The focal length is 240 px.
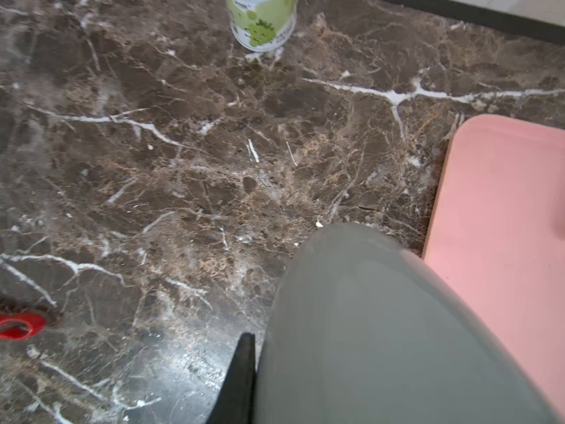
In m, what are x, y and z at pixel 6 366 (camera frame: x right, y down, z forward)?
(-0.319, 0.166, 0.251)

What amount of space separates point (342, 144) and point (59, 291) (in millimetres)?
355

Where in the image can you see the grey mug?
(385, 330)

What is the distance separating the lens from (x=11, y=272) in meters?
0.255

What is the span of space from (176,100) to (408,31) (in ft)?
0.867

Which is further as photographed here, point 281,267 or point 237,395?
point 281,267

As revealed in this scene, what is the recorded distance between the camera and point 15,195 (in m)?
0.259

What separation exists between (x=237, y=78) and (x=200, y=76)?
43 millimetres

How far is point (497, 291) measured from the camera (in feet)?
0.817

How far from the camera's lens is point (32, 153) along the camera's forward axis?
261 millimetres

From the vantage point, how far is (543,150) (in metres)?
0.254

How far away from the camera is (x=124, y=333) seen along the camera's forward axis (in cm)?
25.2

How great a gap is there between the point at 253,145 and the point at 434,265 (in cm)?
22.0

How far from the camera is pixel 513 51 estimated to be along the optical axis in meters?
0.263

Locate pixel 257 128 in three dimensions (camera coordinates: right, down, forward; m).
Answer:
(-0.028, -0.087, 0.261)

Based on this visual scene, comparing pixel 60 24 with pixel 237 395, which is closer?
pixel 237 395

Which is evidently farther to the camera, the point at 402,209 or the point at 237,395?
the point at 402,209

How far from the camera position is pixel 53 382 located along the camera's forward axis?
0.821 feet
